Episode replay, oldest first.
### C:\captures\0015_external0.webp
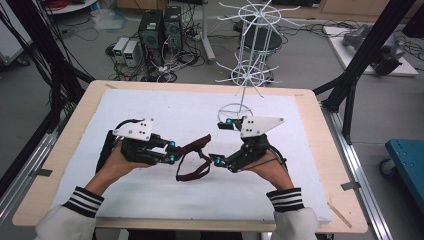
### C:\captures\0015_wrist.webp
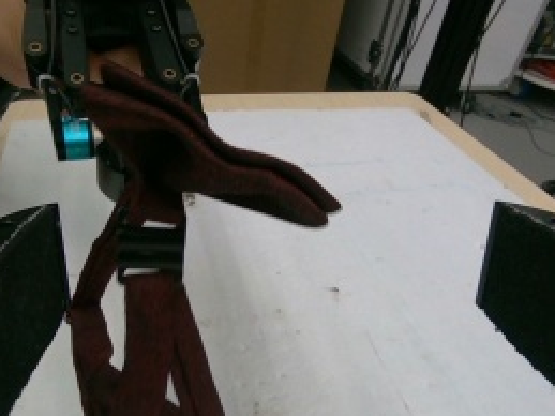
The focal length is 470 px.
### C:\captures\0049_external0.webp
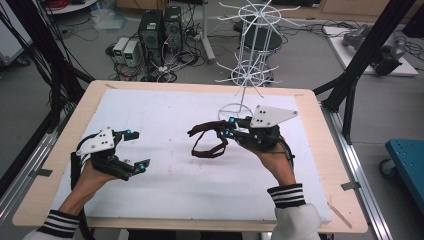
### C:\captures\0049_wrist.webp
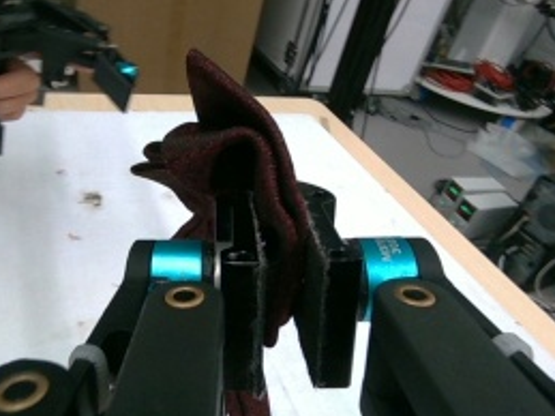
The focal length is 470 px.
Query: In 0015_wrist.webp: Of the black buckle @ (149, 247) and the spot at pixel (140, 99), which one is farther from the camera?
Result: black buckle @ (149, 247)
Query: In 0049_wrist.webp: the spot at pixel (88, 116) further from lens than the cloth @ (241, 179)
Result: Yes
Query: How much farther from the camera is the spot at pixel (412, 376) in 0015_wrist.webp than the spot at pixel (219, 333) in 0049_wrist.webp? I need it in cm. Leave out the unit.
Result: 24.2
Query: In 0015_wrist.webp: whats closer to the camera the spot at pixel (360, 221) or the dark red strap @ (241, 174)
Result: dark red strap @ (241, 174)
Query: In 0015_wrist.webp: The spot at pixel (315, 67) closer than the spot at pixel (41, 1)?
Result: No
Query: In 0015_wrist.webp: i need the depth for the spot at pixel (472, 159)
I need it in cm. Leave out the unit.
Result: 55.9
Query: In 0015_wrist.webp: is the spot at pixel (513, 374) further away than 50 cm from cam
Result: No
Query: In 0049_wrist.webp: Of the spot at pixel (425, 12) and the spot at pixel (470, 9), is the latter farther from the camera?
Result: Yes
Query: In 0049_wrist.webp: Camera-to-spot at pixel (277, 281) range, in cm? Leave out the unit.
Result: 9.5
